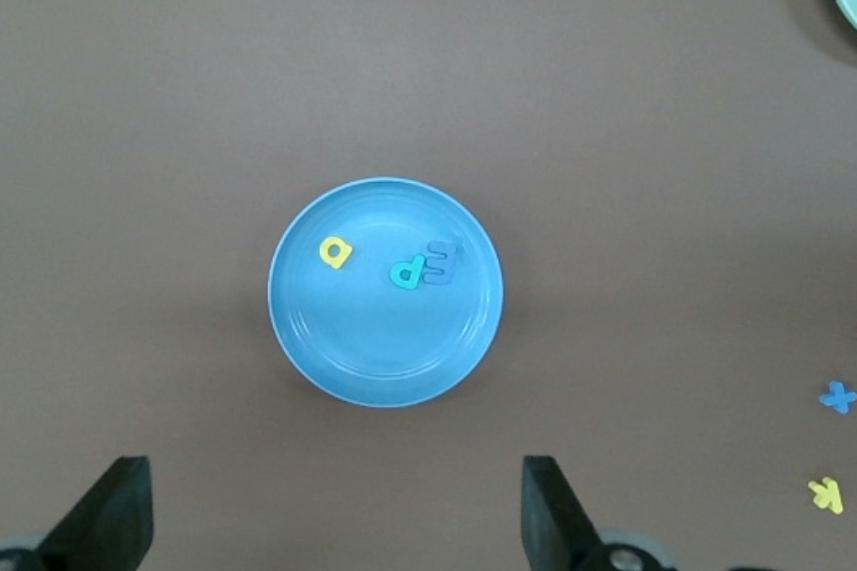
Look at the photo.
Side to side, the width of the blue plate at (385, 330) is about 7.8 in.
